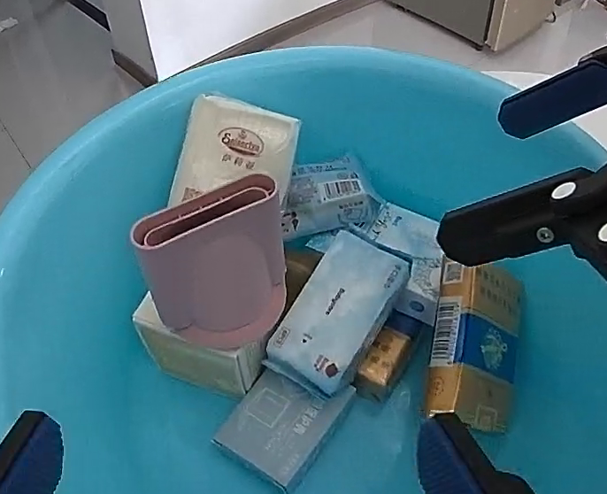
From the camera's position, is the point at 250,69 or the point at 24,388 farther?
the point at 250,69

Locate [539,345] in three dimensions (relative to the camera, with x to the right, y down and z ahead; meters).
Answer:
(0.128, 0.051, 0.270)

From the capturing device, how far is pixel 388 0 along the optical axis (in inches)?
75.62

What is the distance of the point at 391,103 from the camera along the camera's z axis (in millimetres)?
301

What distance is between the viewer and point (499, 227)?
14.7 cm

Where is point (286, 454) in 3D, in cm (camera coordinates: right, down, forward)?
(-0.7, 9.9, 24.6)

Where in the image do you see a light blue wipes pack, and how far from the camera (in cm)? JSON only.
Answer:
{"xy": [334, 312], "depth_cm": 26.2}

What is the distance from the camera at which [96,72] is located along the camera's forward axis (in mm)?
1715

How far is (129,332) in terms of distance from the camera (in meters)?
0.279

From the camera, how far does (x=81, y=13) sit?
198.8cm

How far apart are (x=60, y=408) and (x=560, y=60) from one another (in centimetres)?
202.3

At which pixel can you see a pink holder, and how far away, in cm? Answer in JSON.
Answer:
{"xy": [215, 267], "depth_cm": 21.6}

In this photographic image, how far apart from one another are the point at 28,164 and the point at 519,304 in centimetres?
152.0

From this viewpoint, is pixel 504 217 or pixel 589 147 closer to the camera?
pixel 504 217

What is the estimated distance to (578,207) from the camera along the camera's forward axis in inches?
4.76

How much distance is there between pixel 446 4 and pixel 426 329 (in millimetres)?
1740

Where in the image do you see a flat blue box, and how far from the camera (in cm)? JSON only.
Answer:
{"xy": [281, 431], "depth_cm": 25.3}

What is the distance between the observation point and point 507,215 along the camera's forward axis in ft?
0.477

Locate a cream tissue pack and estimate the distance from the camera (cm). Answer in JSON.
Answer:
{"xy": [237, 148], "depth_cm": 27.0}

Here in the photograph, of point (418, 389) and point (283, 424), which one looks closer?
point (283, 424)

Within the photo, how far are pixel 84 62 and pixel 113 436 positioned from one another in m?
1.830
